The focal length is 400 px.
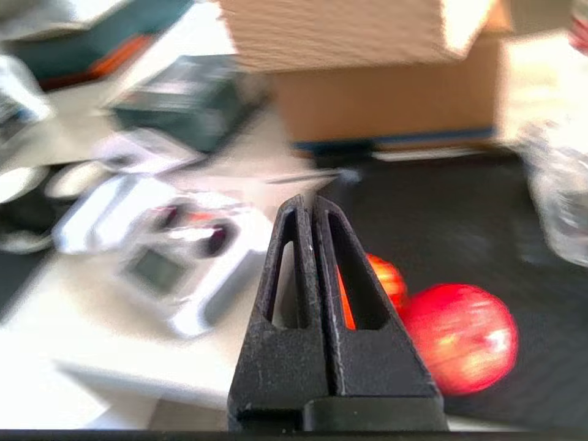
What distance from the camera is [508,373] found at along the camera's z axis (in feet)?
1.058

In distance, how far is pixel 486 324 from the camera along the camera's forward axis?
0.286 meters

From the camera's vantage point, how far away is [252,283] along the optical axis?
0.479m

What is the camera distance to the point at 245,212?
1.562 ft

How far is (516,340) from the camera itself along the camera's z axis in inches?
13.36

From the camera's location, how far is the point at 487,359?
0.278 metres
